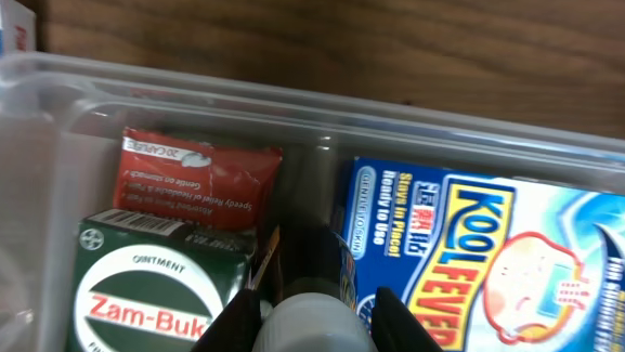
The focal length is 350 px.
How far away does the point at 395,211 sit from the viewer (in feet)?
0.57

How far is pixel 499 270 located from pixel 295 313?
0.14 meters

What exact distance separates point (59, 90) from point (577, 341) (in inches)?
11.98

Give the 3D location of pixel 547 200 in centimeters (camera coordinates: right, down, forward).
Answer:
(12.3, 1.3, 18.5)

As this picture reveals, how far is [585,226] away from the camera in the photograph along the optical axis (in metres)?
0.19

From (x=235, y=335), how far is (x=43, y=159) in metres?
0.17

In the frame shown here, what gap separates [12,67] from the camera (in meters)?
0.16

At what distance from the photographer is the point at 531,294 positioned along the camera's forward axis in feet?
0.61

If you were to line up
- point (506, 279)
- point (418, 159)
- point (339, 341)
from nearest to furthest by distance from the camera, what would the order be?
1. point (339, 341)
2. point (506, 279)
3. point (418, 159)

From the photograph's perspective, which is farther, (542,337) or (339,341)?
(542,337)

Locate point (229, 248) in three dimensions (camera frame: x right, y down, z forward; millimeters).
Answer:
(-33, 28, 136)

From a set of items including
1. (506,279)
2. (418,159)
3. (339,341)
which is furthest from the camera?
(418,159)

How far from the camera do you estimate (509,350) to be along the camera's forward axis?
186 mm

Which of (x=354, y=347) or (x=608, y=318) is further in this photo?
(x=608, y=318)

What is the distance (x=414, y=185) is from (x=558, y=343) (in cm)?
12.0

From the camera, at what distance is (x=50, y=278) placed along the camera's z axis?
18.3 centimetres

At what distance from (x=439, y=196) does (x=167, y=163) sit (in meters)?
0.13

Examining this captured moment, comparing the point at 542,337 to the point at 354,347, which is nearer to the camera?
the point at 354,347

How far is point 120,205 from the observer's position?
0.500 feet

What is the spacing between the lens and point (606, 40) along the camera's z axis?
225mm

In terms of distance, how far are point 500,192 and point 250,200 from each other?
0.13 m

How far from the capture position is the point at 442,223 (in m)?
0.18

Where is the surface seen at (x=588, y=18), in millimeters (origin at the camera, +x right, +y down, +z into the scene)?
(172, -98, 222)
